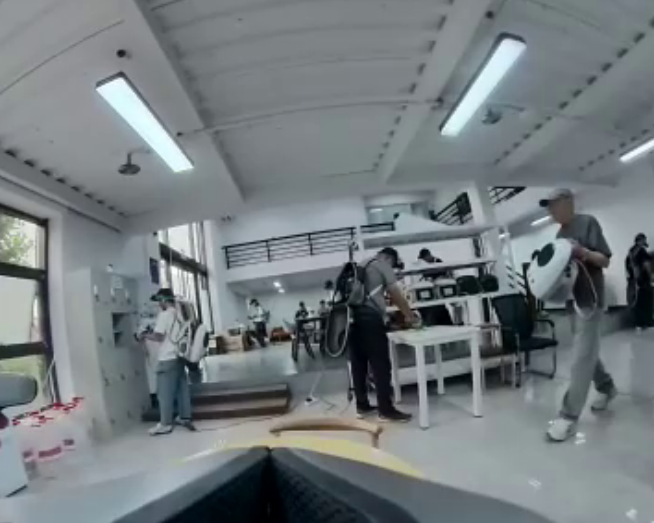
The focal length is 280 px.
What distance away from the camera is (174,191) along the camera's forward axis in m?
3.411

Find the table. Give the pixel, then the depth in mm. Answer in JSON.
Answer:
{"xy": [381, 453], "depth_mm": 543}

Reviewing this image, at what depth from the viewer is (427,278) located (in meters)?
3.511

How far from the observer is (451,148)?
142.47 inches

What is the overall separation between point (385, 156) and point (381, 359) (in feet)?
8.213

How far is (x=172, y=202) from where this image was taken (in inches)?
145.83

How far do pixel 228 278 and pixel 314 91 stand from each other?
3.358 meters

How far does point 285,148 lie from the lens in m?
3.146

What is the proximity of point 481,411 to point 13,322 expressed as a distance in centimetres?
468.2

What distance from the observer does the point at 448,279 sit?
11.221ft

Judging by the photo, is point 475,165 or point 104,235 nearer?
point 104,235

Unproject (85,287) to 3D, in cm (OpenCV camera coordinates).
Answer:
(-249.3, 17.7, 224.5)

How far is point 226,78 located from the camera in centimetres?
196.5

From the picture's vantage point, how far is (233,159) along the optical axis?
3112mm

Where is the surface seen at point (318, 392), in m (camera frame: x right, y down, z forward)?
(-0.067, 1.722, 3.435)

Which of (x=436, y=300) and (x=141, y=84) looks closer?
(x=141, y=84)

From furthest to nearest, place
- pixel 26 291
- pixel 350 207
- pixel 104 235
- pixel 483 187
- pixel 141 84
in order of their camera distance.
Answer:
pixel 350 207 → pixel 483 187 → pixel 104 235 → pixel 26 291 → pixel 141 84

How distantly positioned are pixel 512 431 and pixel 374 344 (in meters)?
1.308
